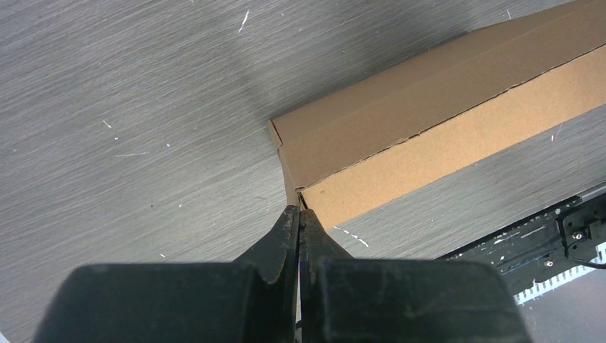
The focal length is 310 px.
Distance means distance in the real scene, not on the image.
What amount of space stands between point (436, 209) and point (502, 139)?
242mm

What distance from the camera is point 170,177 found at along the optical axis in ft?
1.18

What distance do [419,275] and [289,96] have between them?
13.26 inches

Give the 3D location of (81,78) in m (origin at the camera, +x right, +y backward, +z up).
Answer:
(-0.234, -0.322, 0.100)

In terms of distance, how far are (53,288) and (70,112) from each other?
0.713ft

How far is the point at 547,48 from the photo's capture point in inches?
7.57

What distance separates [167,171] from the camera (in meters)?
0.36

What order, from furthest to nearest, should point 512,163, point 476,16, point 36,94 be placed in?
point 512,163, point 476,16, point 36,94

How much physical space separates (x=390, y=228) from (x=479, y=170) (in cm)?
14.1

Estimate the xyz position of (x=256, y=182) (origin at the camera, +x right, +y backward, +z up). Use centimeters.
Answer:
(-5.5, -37.4, -1.1)

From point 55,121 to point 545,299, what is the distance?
704 mm

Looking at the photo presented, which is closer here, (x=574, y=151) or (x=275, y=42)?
(x=275, y=42)

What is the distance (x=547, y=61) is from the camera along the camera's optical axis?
7.27 inches

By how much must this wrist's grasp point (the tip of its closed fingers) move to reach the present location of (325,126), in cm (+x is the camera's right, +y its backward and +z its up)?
(1.8, -6.0, 5.0)

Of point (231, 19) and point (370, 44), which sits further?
point (370, 44)

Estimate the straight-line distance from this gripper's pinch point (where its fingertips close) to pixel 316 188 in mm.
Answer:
30

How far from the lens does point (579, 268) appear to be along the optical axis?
46.6cm

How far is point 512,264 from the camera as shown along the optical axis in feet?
1.48

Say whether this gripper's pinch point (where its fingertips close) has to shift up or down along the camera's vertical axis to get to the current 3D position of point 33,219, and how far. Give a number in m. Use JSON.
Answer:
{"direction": "down", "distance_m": 0.034}

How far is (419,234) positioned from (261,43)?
31.5cm

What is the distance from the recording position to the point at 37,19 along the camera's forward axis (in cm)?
30.5

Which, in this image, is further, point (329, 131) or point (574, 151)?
point (574, 151)

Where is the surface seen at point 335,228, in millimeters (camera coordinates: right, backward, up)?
(43, -401, -71)

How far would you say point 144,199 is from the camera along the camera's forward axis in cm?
36.1

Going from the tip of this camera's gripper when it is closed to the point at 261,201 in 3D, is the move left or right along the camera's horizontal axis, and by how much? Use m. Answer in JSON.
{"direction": "left", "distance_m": 0.049}

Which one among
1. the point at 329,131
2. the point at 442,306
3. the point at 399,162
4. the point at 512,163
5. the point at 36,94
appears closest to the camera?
the point at 442,306

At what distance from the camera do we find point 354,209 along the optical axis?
0.19m
